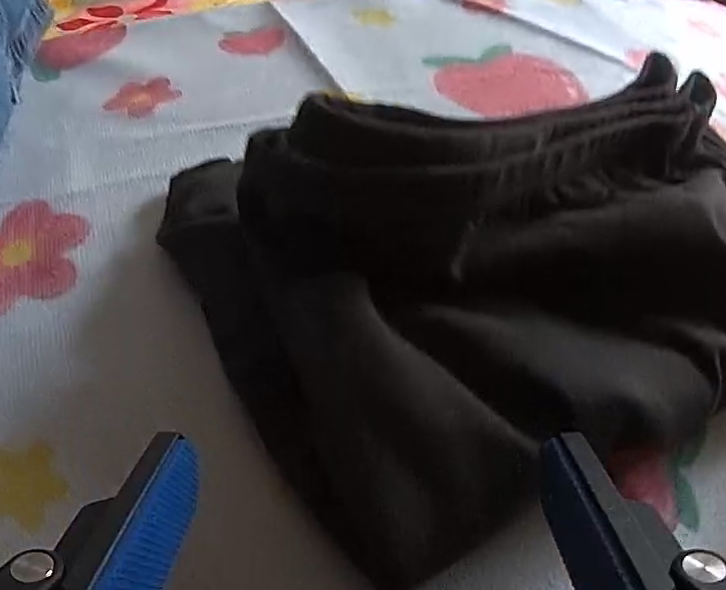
Question: the depth at the black pants at pixel (484, 282) (cm)? No need to be exact. Don't use digits.
Answer: Sixteen centimetres.

Question: Under 20 centimetres from the camera, the spot at pixel (429, 185)?
Answer: Yes.

Question: Which is further off, the spot at pixel (102, 488) or the spot at pixel (230, 150)?
Answer: The spot at pixel (230, 150).

Question: Camera-to-spot at pixel (293, 531) range (cm)? No need to be exact. Don't use digits.
Answer: Fourteen centimetres.

Question: From the camera, how far is the spot at pixel (446, 371) (cm)? No need to be exact. Don't use digits.
Answer: Fifteen centimetres.

Question: Depth estimate for the spot at pixel (586, 296), please. Use cm. No need to be exact. Don't use digits.
Answer: Seventeen centimetres.

Question: What's the camera depth reading for the spot at pixel (452, 292) (cm)? No need to be exact. Don't use digits.
Answer: Sixteen centimetres.

Question: Now find how far the spot at pixel (102, 488) is from the black pants at pixel (484, 282). Use cm. No need to be exact. Don't use digits.
Answer: Eleven centimetres.

